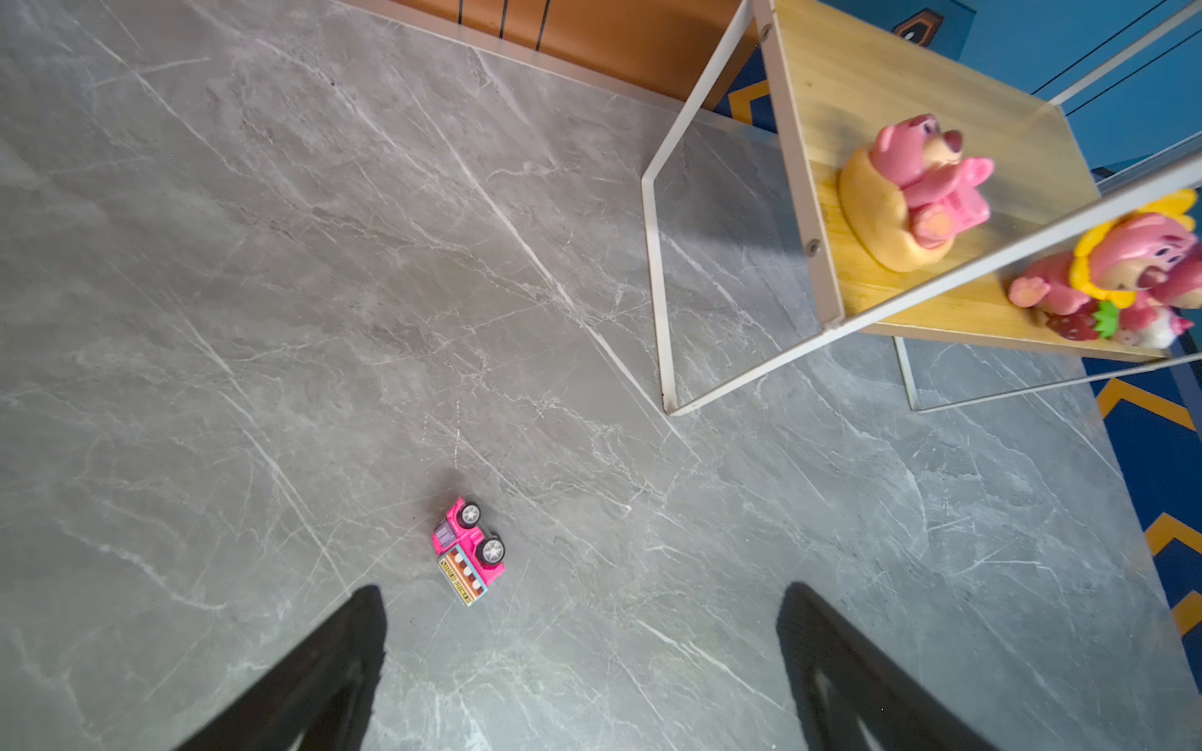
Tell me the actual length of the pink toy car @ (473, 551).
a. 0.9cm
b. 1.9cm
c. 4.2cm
c. 4.2cm
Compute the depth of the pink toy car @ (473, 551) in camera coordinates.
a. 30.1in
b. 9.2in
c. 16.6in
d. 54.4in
b. 9.2in
